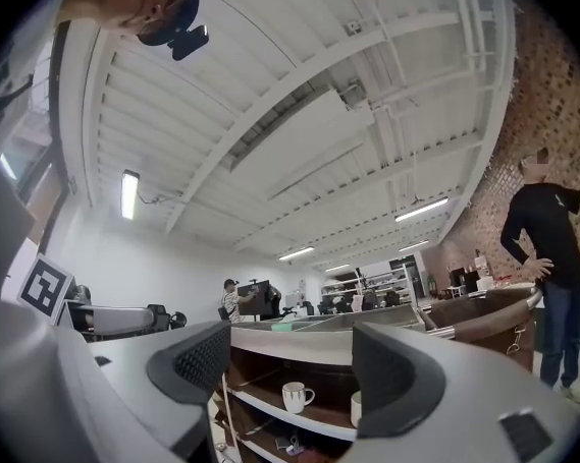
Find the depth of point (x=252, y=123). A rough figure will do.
approx. 132 cm
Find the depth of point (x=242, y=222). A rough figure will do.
approx. 325 cm
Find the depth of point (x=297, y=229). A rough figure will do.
approx. 389 cm
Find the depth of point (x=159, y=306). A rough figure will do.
approx. 198 cm
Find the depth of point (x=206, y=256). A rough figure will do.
approx. 352 cm
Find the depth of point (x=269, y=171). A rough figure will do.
approx. 175 cm
